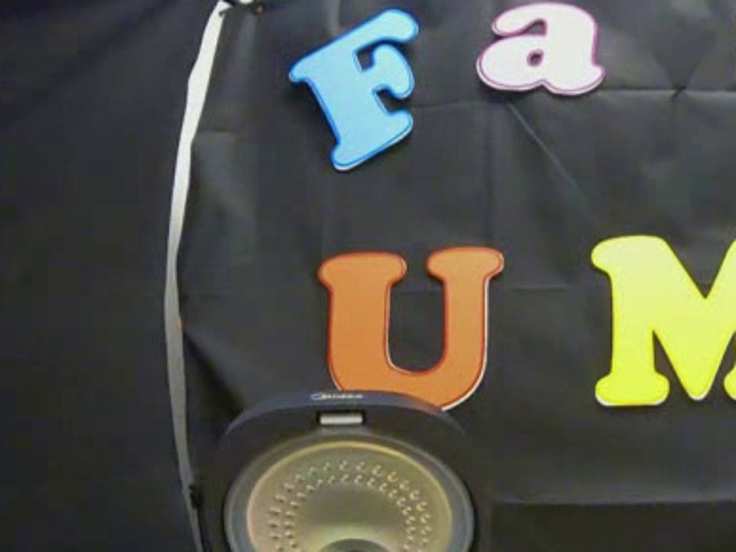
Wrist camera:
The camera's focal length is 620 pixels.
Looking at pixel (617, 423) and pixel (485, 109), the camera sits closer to pixel (617, 423).
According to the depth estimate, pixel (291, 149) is 1145 mm from the camera.
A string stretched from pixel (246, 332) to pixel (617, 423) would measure 650 mm.
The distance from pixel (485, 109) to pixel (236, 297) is 576 mm.
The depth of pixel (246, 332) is 1062 mm.
